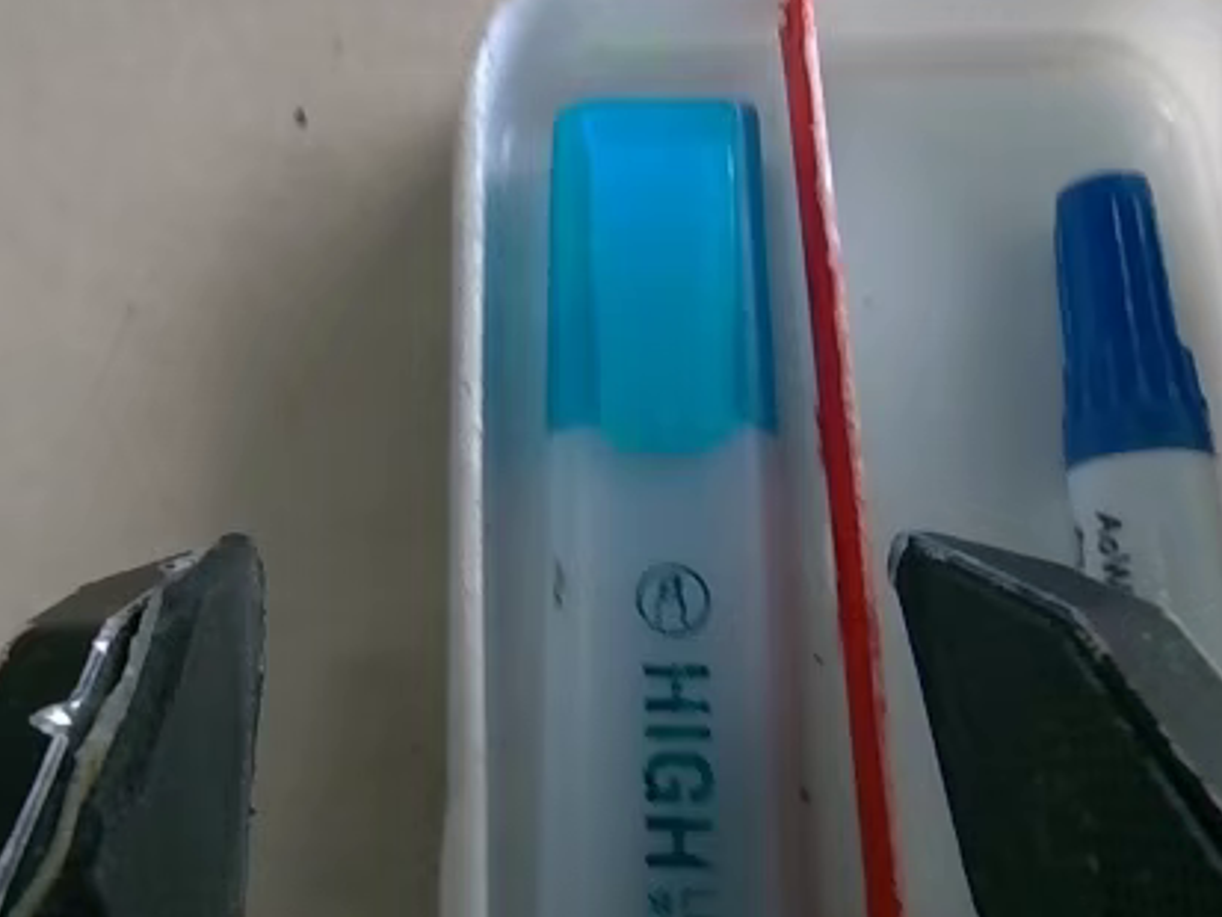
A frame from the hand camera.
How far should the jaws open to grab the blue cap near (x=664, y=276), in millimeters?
22 mm.

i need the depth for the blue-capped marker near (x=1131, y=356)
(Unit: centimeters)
11.5 cm.

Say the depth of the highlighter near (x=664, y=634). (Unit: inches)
4.4 in.

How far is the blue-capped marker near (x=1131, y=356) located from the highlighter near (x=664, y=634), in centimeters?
5.4 cm.

